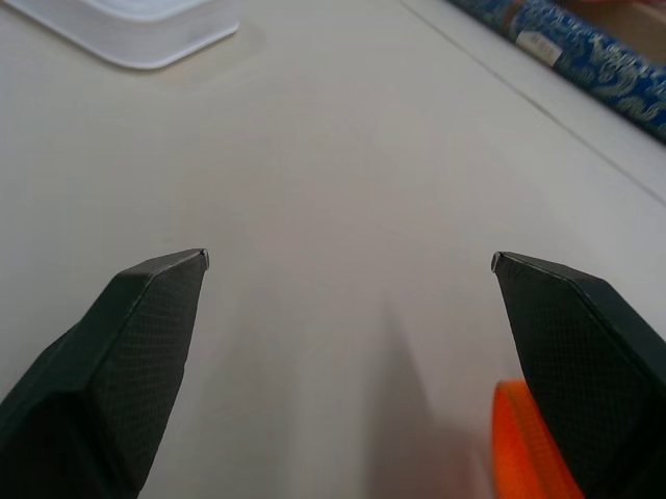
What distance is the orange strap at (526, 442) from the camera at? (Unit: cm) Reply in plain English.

It's about 8.9 centimetres away.

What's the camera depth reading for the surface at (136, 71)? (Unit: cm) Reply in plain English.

About 17.8 centimetres.

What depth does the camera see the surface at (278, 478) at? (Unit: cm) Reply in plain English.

Around 9.8 centimetres.

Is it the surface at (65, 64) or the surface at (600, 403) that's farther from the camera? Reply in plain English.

The surface at (65, 64) is deeper.

